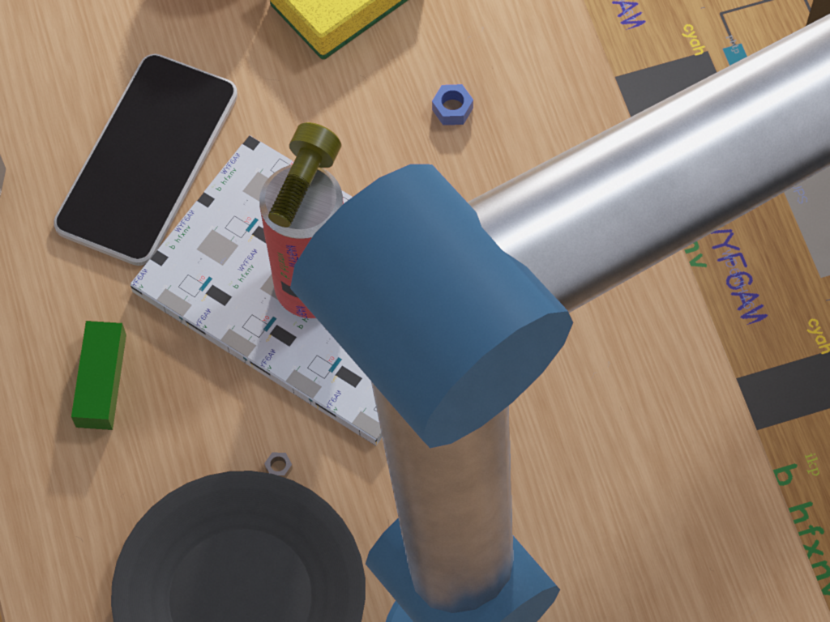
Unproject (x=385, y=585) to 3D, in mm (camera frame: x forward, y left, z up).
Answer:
(1198, 17, -156)

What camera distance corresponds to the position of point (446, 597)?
1.134 m

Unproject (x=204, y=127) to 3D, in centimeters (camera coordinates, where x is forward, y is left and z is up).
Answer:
(151.1, 15.0, 13.1)

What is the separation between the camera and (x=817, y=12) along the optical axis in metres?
2.102

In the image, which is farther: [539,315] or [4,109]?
[4,109]

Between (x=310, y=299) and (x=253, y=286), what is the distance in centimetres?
63.7

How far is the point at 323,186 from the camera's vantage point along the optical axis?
1.335 metres

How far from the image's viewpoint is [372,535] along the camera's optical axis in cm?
139.4

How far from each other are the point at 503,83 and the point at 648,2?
790 mm

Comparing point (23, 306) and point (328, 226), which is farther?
point (23, 306)

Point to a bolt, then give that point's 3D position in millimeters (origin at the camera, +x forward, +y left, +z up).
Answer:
(310, 158), at (1318, 65, 95)

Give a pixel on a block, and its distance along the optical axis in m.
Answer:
(99, 375), 1.421 m

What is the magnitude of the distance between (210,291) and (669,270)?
1.045 feet

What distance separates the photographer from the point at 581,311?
145.7 centimetres

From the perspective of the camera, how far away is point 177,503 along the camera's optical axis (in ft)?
4.553

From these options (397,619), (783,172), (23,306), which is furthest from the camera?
(23,306)

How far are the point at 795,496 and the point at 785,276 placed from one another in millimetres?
235

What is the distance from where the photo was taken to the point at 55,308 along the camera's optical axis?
146.4 cm

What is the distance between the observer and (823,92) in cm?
88.7
